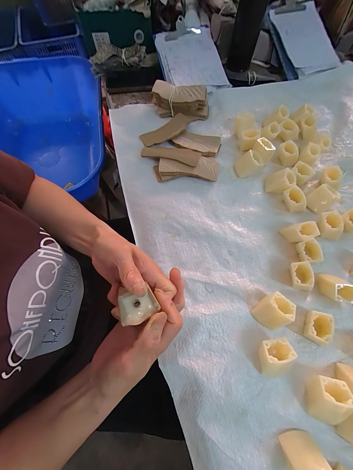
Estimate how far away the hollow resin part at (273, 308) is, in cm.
25.3
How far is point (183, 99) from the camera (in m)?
0.384
